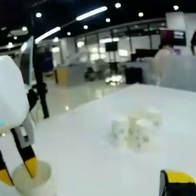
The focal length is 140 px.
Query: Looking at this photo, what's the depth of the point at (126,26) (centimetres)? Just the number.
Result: 536.2
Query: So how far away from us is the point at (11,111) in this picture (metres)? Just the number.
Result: 0.097
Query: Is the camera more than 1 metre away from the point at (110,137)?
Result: No.
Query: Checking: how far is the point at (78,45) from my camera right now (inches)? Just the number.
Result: 224.4
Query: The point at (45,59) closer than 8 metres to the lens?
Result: Yes.
